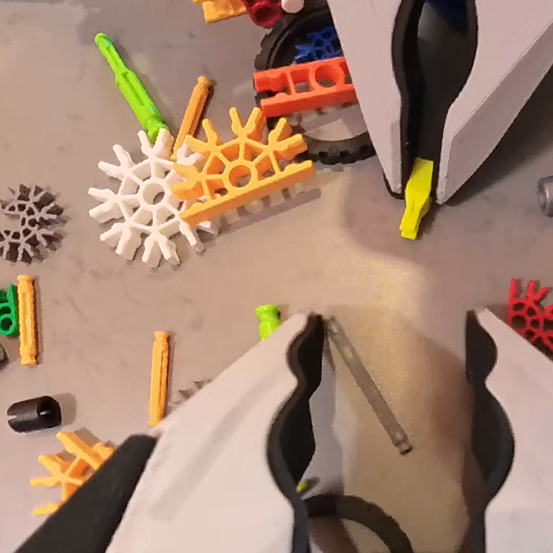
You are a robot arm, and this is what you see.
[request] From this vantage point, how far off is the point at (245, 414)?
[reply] around 3.9 in
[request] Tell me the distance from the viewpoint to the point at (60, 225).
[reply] around 7.5 in
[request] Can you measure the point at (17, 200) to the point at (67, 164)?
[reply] around 0.7 in
